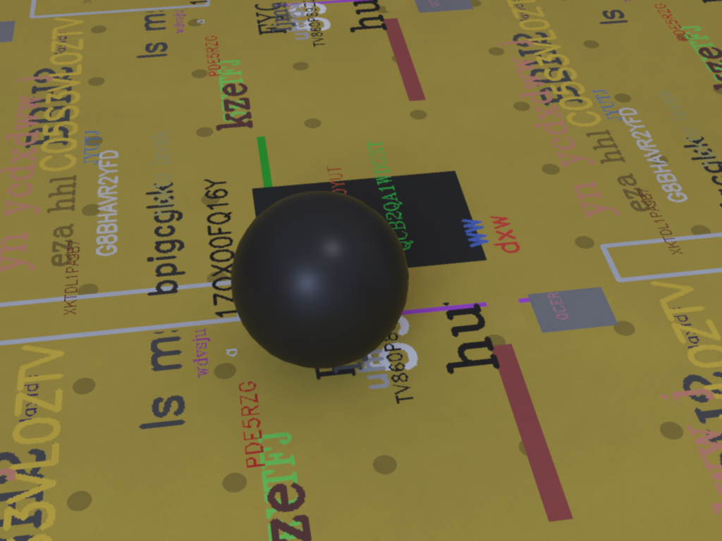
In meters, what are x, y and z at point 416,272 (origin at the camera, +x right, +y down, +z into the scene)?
(0.015, 0.000, 0.302)

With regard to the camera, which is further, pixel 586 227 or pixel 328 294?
pixel 586 227

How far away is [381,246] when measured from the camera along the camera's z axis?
254 mm

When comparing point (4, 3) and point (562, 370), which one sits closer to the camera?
point (562, 370)

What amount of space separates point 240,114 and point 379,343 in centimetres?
12.4

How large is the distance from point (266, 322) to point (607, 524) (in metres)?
0.088

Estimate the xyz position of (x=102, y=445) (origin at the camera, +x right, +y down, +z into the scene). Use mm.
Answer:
(-60, 41, 257)

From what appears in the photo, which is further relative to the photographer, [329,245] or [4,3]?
[4,3]

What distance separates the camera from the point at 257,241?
0.254 metres

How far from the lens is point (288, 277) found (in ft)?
0.812

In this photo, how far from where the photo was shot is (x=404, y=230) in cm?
31.5

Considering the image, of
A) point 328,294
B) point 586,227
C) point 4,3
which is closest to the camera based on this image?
point 328,294

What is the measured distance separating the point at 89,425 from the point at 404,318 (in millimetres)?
83

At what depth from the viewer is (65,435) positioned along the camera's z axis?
259mm

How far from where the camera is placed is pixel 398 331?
0.936 feet

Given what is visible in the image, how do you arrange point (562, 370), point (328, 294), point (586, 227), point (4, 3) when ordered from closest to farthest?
point (328, 294) < point (562, 370) < point (586, 227) < point (4, 3)

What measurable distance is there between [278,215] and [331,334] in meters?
0.030

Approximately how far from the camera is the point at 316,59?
15.04 inches

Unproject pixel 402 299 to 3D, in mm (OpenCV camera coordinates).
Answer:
(10, 7, 261)

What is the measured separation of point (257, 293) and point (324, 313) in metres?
0.016

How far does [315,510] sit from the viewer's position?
0.244 metres

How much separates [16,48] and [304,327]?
0.195 metres

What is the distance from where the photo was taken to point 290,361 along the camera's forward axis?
0.261 m
